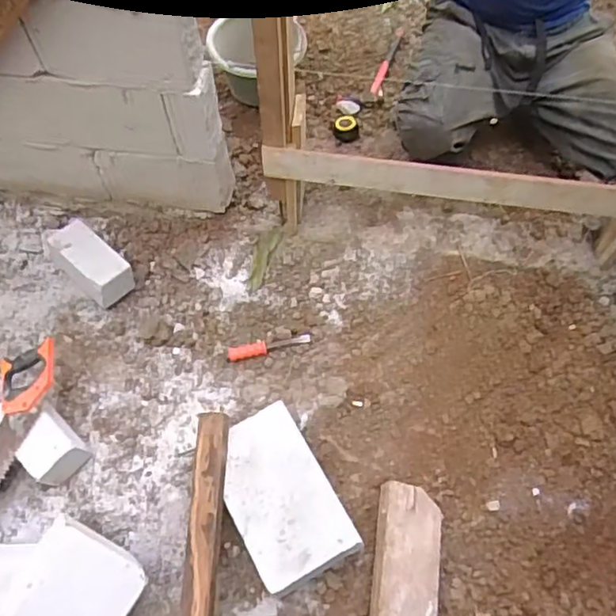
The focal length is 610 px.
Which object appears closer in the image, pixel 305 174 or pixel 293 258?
pixel 305 174

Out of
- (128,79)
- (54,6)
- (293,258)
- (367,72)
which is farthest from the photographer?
(367,72)

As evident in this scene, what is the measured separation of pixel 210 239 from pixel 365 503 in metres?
0.712

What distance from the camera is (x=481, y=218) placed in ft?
4.908

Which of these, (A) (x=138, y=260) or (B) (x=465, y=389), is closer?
(B) (x=465, y=389)

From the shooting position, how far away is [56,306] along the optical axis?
4.699ft

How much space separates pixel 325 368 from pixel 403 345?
18.4cm

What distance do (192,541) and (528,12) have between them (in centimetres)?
126.0

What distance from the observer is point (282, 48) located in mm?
1052

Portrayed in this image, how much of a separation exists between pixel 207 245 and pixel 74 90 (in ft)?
1.491

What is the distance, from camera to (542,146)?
1444mm

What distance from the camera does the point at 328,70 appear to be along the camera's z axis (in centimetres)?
168.0

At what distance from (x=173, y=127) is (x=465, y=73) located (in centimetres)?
61.8

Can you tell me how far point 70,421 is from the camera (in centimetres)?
134.4

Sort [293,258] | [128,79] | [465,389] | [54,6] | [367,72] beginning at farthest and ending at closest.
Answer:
1. [367,72]
2. [293,258]
3. [465,389]
4. [128,79]
5. [54,6]

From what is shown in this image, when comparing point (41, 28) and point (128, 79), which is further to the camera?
point (128, 79)

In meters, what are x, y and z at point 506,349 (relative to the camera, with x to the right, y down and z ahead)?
(0.450, 0.094, 1.390)

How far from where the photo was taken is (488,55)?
1.336 m

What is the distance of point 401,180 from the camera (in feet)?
4.161

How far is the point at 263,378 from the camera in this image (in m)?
1.374

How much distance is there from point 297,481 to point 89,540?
1.260 ft

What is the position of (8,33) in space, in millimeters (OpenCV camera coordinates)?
(-517, -473, 1057)

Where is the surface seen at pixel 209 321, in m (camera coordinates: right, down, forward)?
(-0.233, 0.031, 1.446)
